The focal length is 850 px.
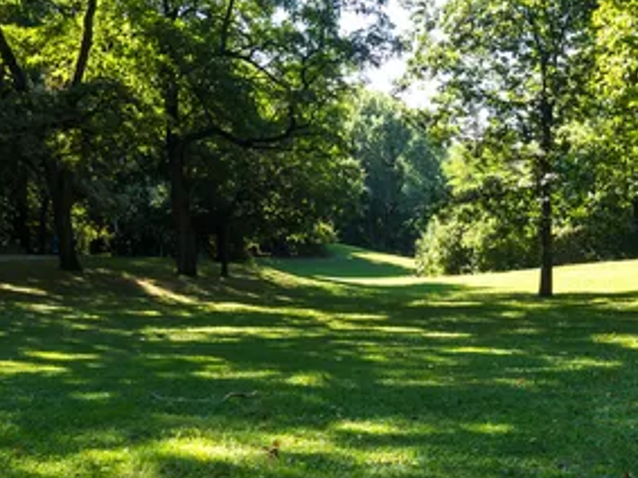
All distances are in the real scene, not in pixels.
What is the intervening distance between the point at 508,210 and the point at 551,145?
2652 millimetres

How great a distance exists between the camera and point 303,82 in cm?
2811

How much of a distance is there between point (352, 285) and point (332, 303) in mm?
18356

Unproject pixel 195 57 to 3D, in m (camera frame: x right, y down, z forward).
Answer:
(-3.55, -5.33, 25.97)

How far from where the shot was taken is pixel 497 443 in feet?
21.3

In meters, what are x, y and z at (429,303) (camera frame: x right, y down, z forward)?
(3.49, 2.03, 26.61)

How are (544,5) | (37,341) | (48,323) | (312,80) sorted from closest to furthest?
(37,341) → (48,323) → (544,5) → (312,80)

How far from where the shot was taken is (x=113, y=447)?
664cm

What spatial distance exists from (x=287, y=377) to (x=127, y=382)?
1.75 m

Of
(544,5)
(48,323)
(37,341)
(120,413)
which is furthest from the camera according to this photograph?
(544,5)

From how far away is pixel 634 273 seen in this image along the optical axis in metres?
37.9

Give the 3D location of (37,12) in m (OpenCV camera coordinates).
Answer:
(-9.09, -7.42, 29.83)

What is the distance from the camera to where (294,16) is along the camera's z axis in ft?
91.0

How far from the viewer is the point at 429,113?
27.4 meters

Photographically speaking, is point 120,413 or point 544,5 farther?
point 544,5

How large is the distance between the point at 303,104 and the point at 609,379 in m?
19.6

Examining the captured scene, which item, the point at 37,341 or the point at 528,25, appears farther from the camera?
the point at 528,25

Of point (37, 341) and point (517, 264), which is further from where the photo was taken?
point (517, 264)

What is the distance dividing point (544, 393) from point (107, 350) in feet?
23.2

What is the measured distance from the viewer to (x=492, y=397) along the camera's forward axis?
8422 millimetres

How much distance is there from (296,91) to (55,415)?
2058 cm

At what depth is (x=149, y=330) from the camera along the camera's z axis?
54.6ft

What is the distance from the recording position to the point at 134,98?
24.7 m
